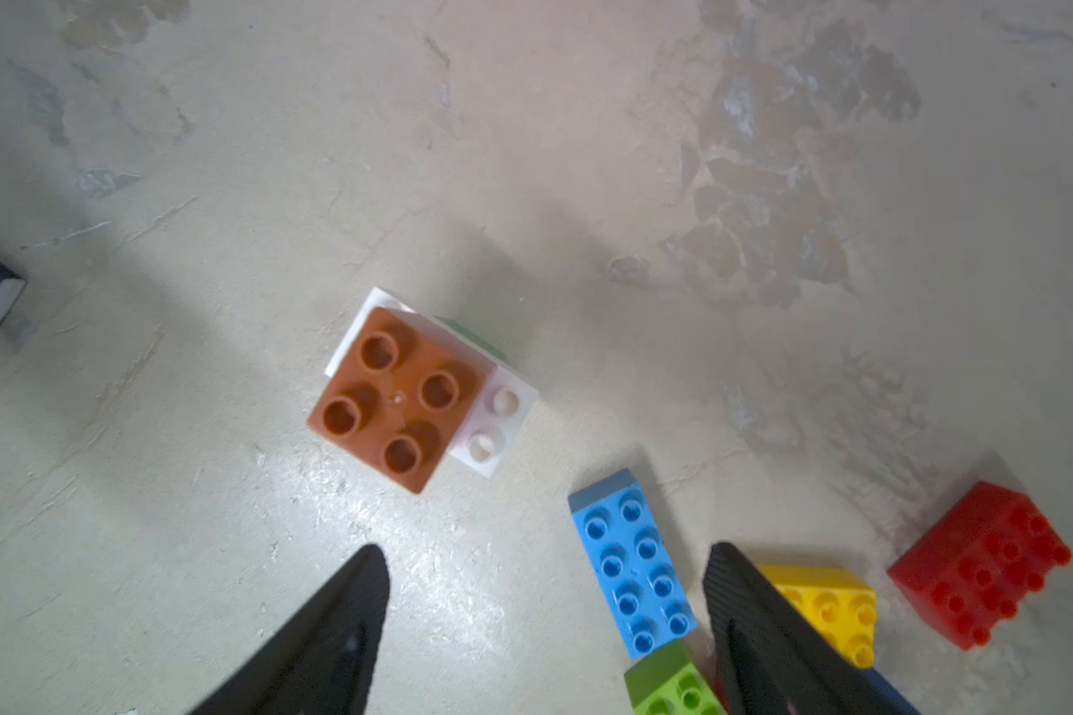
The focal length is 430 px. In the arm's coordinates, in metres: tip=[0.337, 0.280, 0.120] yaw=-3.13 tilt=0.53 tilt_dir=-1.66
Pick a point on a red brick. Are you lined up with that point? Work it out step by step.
Red brick: pixel (980, 564)
Spot straight below the gripper: (535, 461)
Offset right in the picture ~ 0.195 m
Offset up in the picture ~ -0.038 m
Picture right, in the arm's axes = (cos(yaw), sin(yaw)) = (cos(-3.13), sin(-3.13)) = (-1.000, -0.012)
Picture up, in the arm's axes = (-sin(yaw), cos(yaw)) = (0.012, -1.000)
Move = offset right * picture right + offset up * picture up = 0.195 * (-1.000, -0.012) + (-0.038) * (0.012, -1.000) = (-0.195, 0.036) m
New position = tip + move = (0.337, 0.280) + (-0.195, 0.036) = (0.142, 0.316) m
Distance to move = sqrt((-0.195)**2 + 0.036**2) = 0.198 m
Lined up (within 0.02 m)? 0.198 >= 0.02, so no
